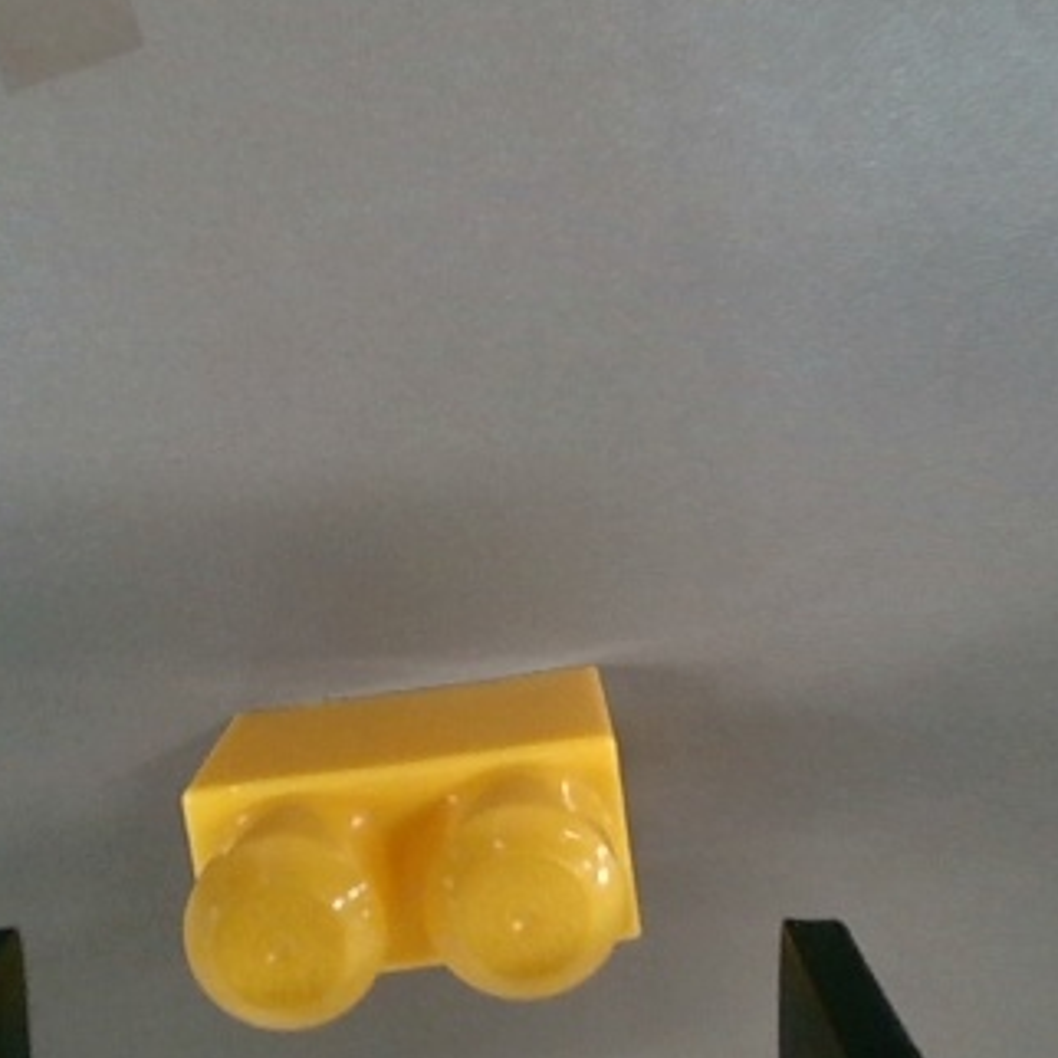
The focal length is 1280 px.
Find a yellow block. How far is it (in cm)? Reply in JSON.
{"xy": [382, 832], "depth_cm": 18.0}
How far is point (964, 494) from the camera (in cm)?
21.2
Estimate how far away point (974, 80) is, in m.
0.204
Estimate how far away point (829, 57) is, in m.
0.203
